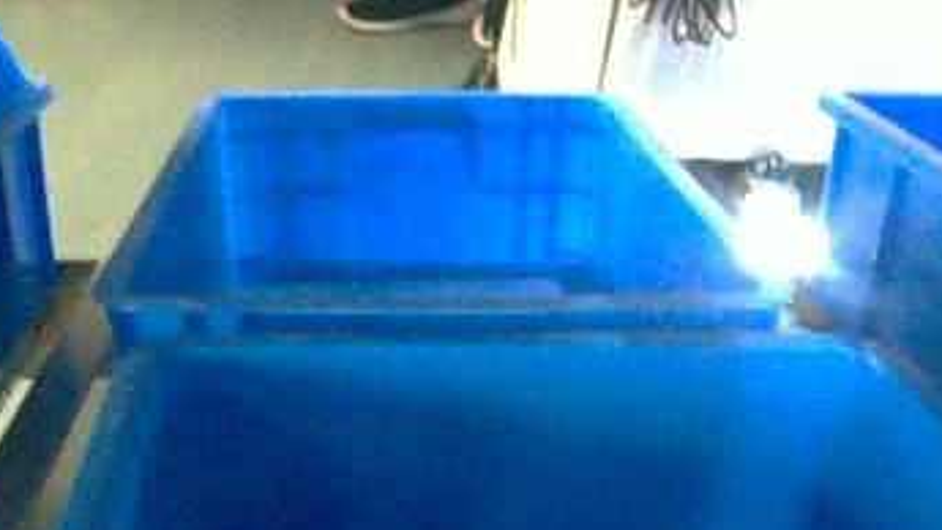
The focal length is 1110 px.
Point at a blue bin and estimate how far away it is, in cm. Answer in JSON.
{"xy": [430, 170], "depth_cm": 88.5}
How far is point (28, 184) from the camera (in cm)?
82.0
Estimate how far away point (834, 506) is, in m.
0.487
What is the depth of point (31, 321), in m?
0.806
